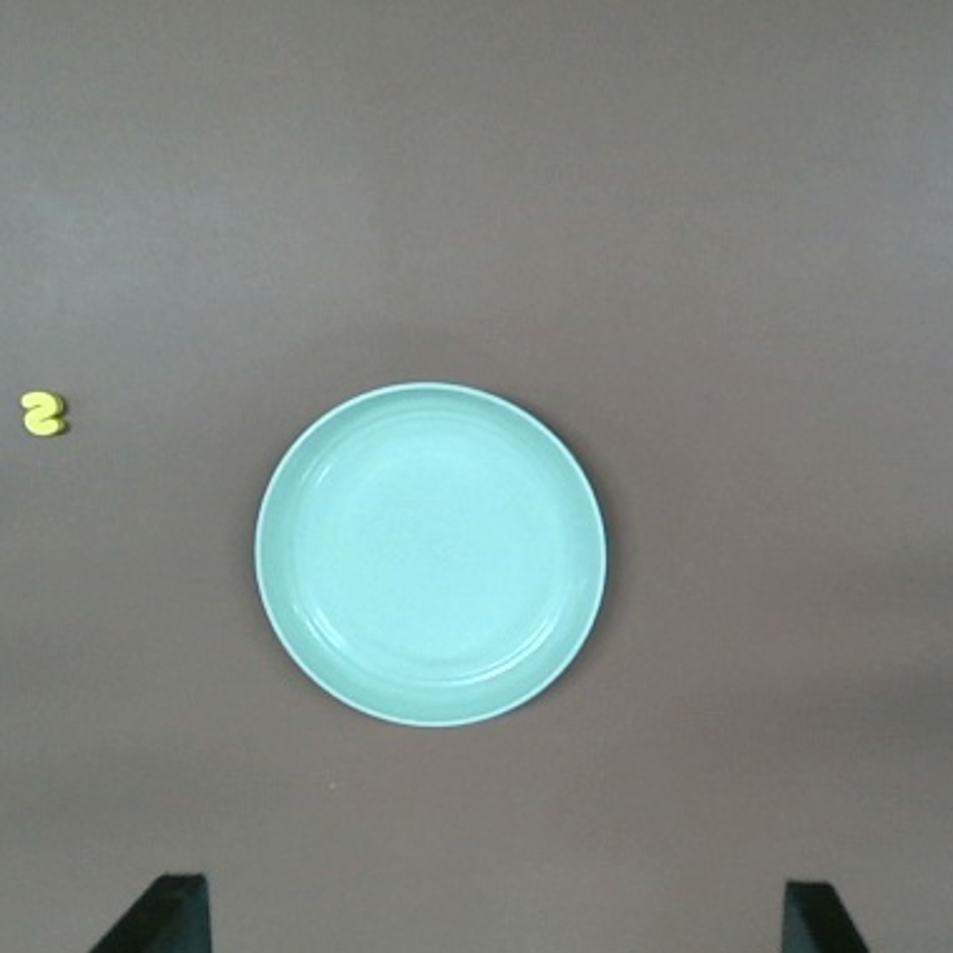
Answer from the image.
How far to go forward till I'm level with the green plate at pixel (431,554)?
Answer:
16 inches.
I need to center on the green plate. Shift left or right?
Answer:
Left.
